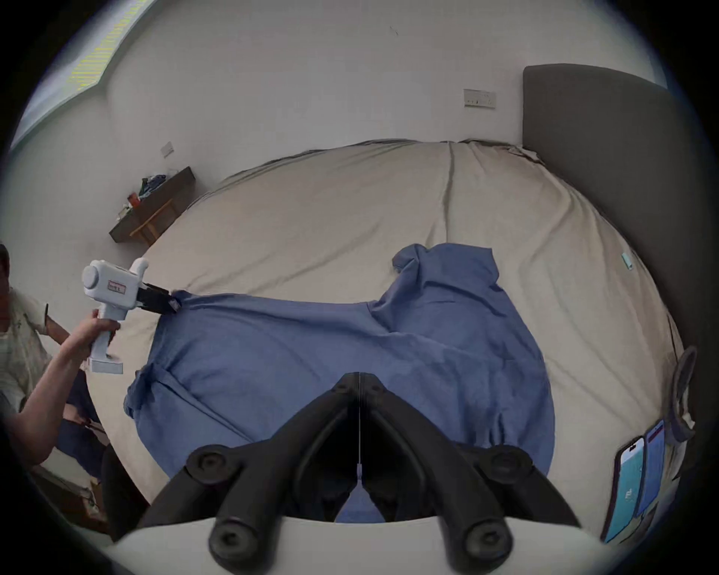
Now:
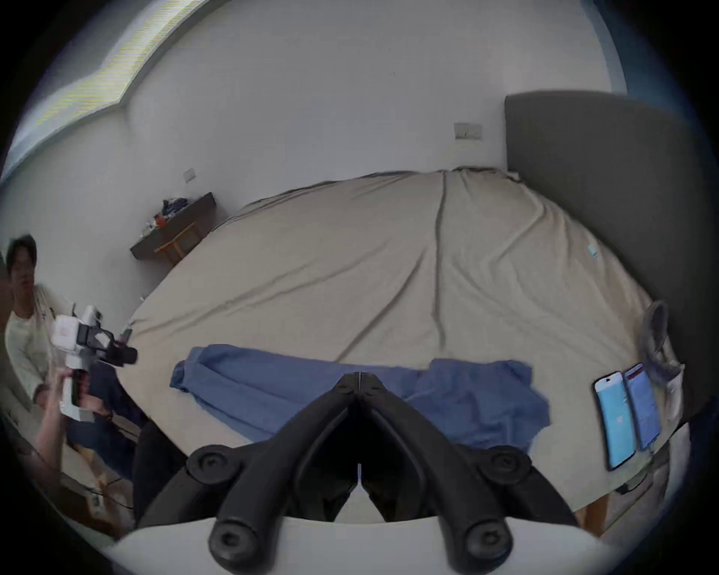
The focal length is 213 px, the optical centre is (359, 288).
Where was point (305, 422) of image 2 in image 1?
on the gripper
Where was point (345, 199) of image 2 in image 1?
[332, 169]
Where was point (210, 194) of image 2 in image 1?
[188, 169]
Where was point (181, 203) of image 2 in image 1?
[159, 180]
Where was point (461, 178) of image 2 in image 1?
[472, 152]
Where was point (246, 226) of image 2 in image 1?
[220, 203]
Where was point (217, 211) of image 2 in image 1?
[196, 186]
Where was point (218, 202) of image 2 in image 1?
[197, 176]
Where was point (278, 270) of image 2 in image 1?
[236, 261]
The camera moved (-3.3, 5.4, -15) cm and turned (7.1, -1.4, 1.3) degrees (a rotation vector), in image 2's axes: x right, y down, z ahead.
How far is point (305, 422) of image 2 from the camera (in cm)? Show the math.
Match in image 1: it moves with the camera, so can't triangulate
Depth ≈ 6.7 cm
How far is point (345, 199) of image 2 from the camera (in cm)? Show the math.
Match in image 1: (332, 169)
Lens distortion: too large to triangulate
Depth ≈ 96.9 cm
